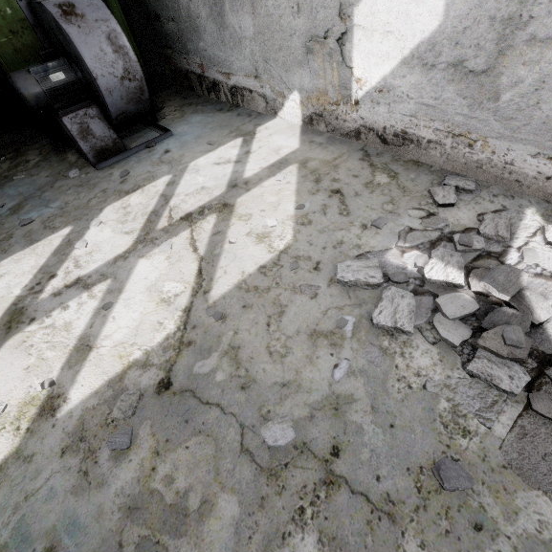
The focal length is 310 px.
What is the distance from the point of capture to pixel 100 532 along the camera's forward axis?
1768mm

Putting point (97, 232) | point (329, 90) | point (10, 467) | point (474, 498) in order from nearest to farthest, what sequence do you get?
1. point (474, 498)
2. point (10, 467)
3. point (97, 232)
4. point (329, 90)

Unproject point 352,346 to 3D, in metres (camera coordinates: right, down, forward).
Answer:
(0.55, 0.50, 2.21)

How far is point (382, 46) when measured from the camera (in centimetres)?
311

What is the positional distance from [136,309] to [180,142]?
337 cm

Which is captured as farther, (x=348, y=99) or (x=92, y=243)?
(x=348, y=99)

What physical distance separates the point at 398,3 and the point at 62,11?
4.05 metres

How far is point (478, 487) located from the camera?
161 cm

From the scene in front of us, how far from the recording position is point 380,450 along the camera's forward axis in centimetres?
179

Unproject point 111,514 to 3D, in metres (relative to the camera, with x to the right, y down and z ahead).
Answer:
(-0.93, 1.34, 1.81)

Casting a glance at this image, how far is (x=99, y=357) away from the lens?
2.51 metres

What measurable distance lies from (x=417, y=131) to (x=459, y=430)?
3.05m

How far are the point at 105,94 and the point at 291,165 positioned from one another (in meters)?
2.80

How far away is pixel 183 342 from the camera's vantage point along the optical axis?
2472 millimetres

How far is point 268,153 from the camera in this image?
4.29 meters

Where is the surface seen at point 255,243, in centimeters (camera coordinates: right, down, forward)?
(-20, -34, 310)

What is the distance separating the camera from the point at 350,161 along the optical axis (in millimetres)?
3819

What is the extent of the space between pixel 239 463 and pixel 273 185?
2925mm

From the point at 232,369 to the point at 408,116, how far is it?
10.7 feet

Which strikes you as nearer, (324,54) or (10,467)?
(10,467)

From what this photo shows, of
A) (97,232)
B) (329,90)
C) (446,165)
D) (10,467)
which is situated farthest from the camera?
(329,90)

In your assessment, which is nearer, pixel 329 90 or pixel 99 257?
pixel 99 257

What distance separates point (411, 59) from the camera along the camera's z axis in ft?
9.76
